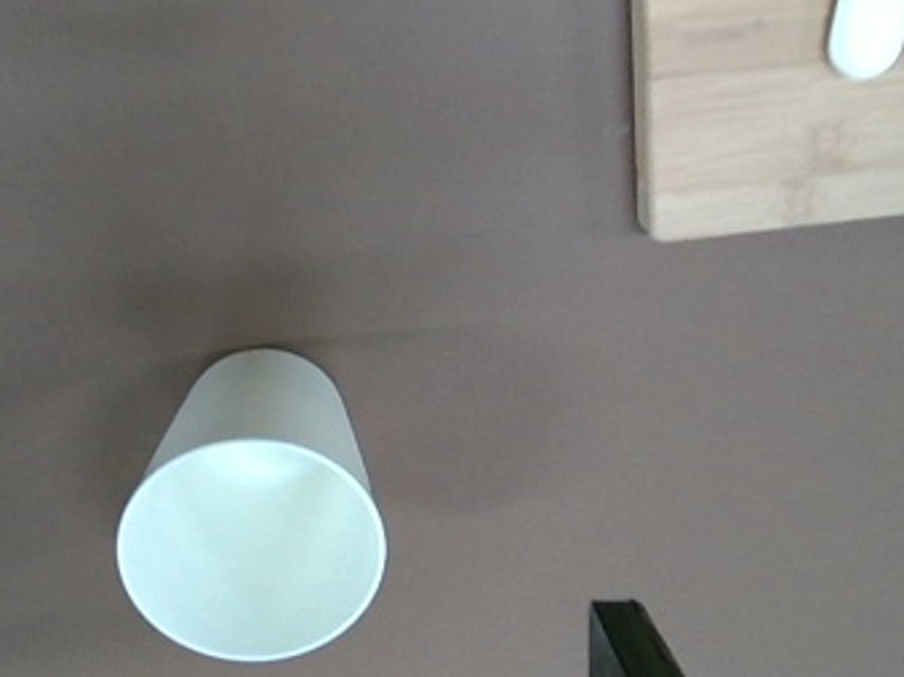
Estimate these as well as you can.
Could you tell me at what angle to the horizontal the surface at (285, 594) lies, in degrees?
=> 72
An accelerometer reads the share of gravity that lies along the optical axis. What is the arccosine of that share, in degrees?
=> 26
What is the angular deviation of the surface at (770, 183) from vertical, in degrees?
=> 89
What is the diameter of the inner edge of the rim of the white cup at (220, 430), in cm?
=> 7
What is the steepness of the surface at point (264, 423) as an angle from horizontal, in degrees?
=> 83
